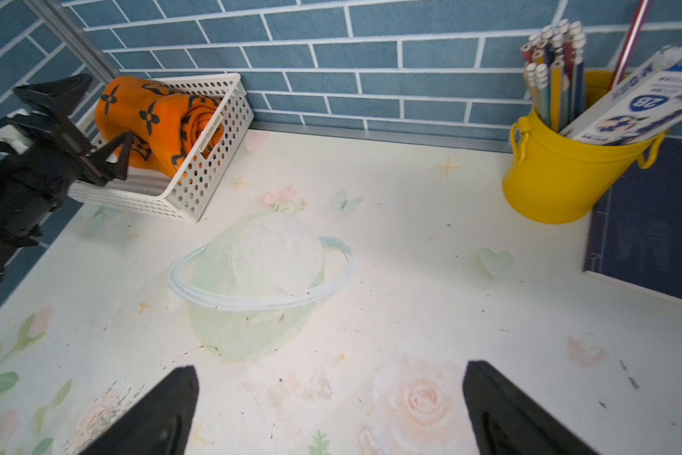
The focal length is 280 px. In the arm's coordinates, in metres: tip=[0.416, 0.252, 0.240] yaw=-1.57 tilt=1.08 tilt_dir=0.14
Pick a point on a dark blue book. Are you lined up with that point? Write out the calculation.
Dark blue book: pixel (653, 235)
Going straight down, the gripper lands at: (379, 404)
Gap right in the image: about 0.289 m
Gap up in the image: about 0.135 m
Image right, in the arm's axes = (cos(yaw), sin(yaw)) = (cos(-1.57), sin(-1.57)) = (0.001, -1.000)
Image up, in the arm's axes = (-sin(yaw), cos(yaw)) = (1.000, 0.001)
Move = gap right * image right + gap up * image up = 0.289 * (0.001, -1.000) + 0.135 * (1.000, 0.001) = (0.135, -0.289) m
New position = tip + move = (0.416, 0.252) + (0.135, -0.289) = (0.551, -0.037) m
Length of the move = sqrt(0.135^2 + (-0.289)^2) = 0.319 m
Lined up (within 0.02 m)? 0.319 >= 0.02, so no
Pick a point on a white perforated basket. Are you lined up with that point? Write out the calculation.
White perforated basket: pixel (200, 169)
Going straight down, the gripper lands at: (379, 404)
Gap right in the image: about -0.245 m
Gap up in the image: about 0.289 m
Image right, in the arm's axes = (cos(yaw), sin(yaw)) = (cos(-1.57), sin(-1.57)) = (0.001, -1.000)
Image up, in the arm's axes = (-sin(yaw), cos(yaw)) = (1.000, 0.001)
Move = gap right * image right + gap up * image up = -0.245 * (0.001, -1.000) + 0.289 * (1.000, 0.001) = (0.289, 0.245) m
New position = tip + move = (0.416, 0.252) + (0.289, 0.245) = (0.705, 0.497) m
Length of the move = sqrt(0.289^2 + 0.245^2) = 0.379 m
Lined up (within 0.02 m)? 0.379 >= 0.02, so no
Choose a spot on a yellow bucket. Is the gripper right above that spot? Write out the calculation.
Yellow bucket: pixel (562, 173)
Going straight down, the gripper lands at: (379, 404)
Gap right in the image: about 0.195 m
Gap up in the image: about 0.170 m
Image right, in the arm's axes = (cos(yaw), sin(yaw)) = (cos(-1.57), sin(-1.57)) = (0.001, -1.000)
Image up, in the arm's axes = (-sin(yaw), cos(yaw)) = (1.000, 0.001)
Move = gap right * image right + gap up * image up = 0.195 * (0.001, -1.000) + 0.170 * (1.000, 0.001) = (0.170, -0.195) m
New position = tip + move = (0.416, 0.252) + (0.170, -0.195) = (0.586, 0.057) m
Length of the move = sqrt(0.170^2 + (-0.195)^2) = 0.259 m
Lined up (within 0.02 m)? 0.259 >= 0.02, so no
